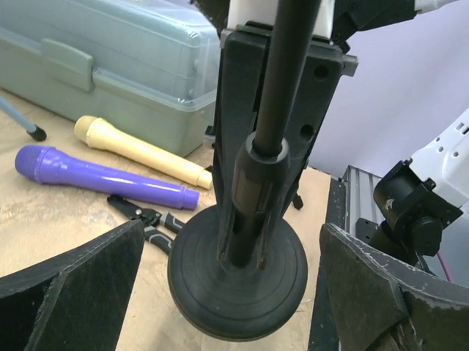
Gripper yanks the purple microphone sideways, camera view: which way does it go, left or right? Right.
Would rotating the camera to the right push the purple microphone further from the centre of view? Yes.
